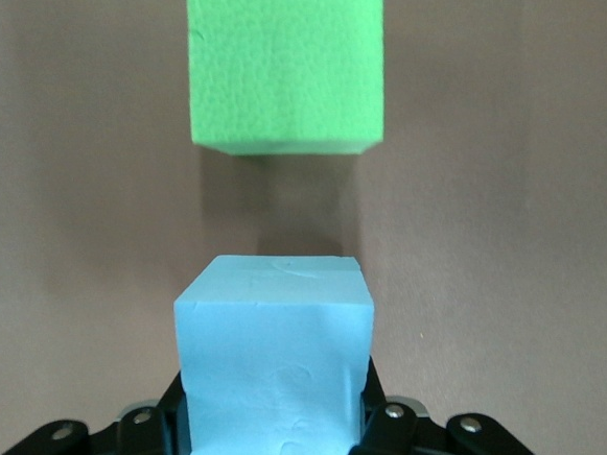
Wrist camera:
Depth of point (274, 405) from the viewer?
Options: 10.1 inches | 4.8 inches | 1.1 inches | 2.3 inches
4.8 inches

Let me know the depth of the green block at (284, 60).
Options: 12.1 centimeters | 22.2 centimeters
12.1 centimeters

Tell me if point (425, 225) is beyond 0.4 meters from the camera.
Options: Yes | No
No

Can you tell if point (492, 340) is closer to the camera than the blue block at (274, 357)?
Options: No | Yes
No

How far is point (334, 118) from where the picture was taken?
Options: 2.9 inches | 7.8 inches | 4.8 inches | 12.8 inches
4.8 inches

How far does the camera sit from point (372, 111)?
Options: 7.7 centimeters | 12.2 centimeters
12.2 centimeters

